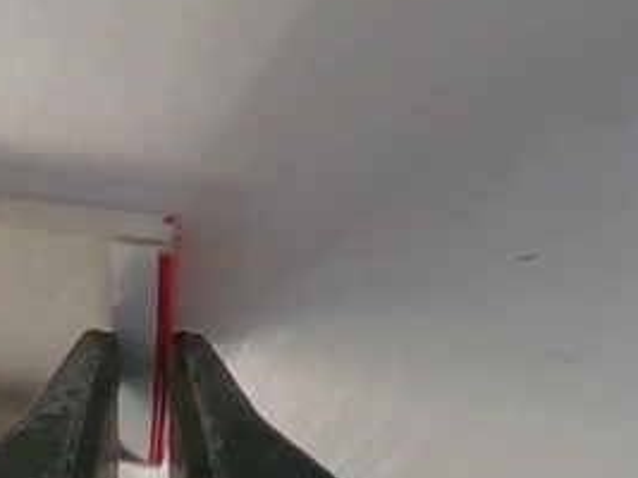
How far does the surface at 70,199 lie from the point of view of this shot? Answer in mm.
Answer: About 144 millimetres.
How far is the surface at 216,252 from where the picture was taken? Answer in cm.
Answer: About 14.7 centimetres.
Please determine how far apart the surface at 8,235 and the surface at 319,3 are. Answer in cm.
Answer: About 5.5 centimetres.
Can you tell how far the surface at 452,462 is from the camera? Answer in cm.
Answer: About 16.1 centimetres.
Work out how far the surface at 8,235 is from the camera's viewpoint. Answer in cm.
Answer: About 14.4 centimetres.
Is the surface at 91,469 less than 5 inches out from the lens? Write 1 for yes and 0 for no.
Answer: 1
